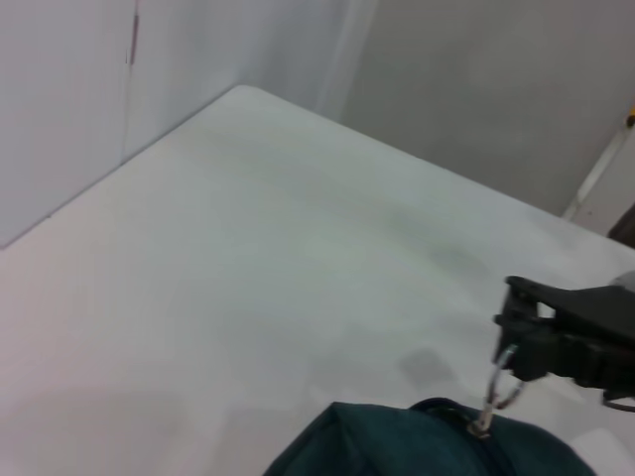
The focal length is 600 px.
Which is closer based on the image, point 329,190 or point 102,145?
point 102,145

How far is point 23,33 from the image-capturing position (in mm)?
365

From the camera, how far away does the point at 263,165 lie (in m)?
0.656

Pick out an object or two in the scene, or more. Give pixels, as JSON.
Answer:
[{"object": "bag", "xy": [426, 440]}]

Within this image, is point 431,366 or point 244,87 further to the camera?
point 244,87

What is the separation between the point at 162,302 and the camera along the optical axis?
467 millimetres

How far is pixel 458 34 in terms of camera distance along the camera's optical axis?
1.355 m

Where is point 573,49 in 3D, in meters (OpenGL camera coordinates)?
(0.580, 0.425, -1.350)

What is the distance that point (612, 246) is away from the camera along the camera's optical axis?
0.746 metres

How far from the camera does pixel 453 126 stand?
1500mm

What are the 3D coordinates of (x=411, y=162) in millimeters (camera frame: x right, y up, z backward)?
(125, 98, -756)

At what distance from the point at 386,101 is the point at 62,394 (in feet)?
4.027

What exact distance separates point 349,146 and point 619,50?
3.035 ft

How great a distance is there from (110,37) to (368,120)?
3.660ft

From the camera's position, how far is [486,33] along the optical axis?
1345 millimetres

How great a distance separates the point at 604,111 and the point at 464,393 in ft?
3.909

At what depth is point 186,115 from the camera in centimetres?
65.9

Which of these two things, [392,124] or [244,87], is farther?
[392,124]
